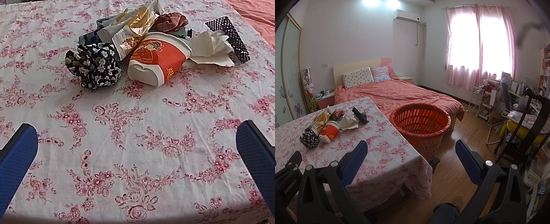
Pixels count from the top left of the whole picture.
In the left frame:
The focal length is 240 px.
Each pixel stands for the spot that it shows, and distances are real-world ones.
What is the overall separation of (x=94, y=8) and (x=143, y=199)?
1.586 ft

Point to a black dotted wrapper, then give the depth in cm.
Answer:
(232, 36), 37.7 cm

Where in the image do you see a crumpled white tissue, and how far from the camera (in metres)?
(211,48), 0.365 metres

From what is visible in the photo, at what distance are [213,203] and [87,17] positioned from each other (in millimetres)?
466

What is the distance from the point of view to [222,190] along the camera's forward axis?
0.232m

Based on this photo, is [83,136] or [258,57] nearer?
[83,136]

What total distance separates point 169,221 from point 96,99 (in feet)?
0.609

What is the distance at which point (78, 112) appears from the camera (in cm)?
30.8

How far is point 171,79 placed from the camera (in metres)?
0.358

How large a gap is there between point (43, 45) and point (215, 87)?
0.320m

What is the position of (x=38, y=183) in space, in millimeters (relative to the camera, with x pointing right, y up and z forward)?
(-102, -80, 234)

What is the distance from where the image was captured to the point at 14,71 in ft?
1.190

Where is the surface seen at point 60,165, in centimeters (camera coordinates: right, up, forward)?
(-8.4, -6.2, 25.2)

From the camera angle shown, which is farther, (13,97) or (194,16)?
(194,16)

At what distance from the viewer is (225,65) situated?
0.361m

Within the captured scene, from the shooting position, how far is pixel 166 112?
31.1 cm

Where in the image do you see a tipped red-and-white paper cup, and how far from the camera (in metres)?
(158, 60), 0.331 metres

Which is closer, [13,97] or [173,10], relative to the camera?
[13,97]

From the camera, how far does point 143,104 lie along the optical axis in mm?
321

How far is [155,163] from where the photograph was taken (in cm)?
25.9
